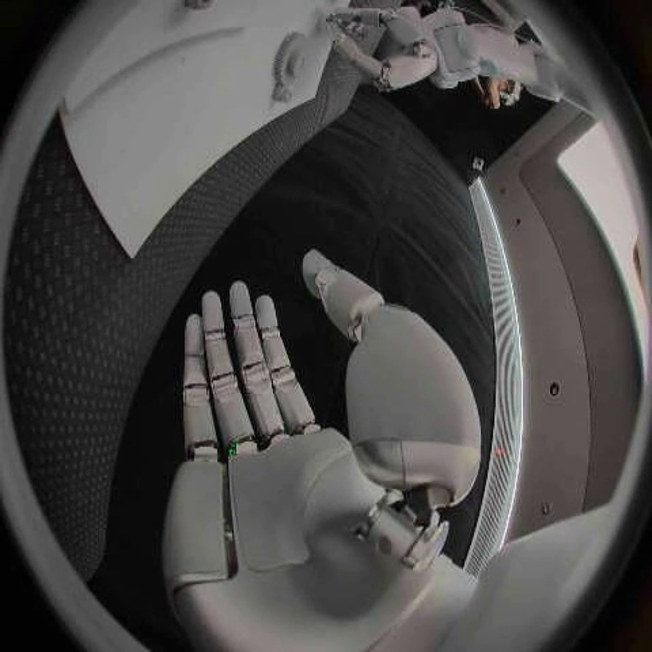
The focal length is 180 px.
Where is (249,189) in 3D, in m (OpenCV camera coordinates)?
(-0.121, -0.183, 0.262)

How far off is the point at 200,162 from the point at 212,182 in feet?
0.124

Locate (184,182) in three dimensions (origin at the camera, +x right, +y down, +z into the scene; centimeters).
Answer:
(-13.1, -10.9, 12.4)

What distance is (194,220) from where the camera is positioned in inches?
6.81

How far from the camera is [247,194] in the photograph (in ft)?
0.882

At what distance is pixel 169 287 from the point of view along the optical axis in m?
0.179

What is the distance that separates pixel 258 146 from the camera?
208 millimetres

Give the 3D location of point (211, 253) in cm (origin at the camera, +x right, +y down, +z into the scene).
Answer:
(-17.5, -9.1, 25.0)

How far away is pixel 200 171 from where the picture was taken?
5.41 inches

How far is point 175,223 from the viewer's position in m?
0.142

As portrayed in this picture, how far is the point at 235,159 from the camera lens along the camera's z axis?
0.181 m

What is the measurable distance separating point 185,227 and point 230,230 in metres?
0.113

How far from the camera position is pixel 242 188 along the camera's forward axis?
0.239 meters

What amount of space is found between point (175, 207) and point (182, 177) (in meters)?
0.026

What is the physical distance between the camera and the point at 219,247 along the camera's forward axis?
257 millimetres

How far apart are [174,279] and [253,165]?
17.7cm

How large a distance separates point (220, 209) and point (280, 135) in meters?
0.150
